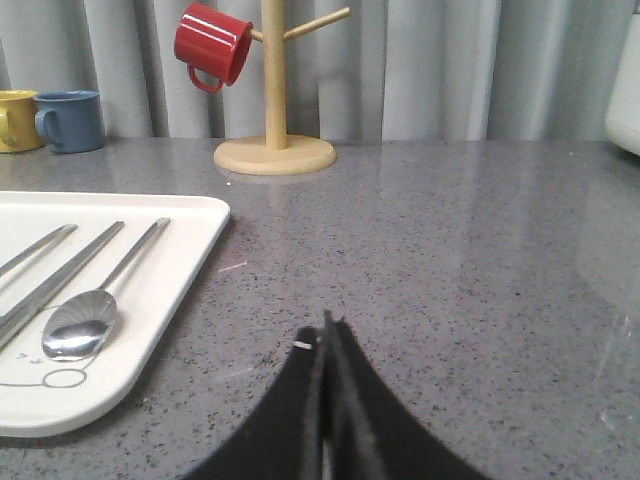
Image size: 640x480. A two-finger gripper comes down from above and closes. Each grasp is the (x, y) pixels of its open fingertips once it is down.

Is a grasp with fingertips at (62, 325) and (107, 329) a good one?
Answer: No

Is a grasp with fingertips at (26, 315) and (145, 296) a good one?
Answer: No

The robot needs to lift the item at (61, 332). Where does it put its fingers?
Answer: [[18, 343], [139, 312]]

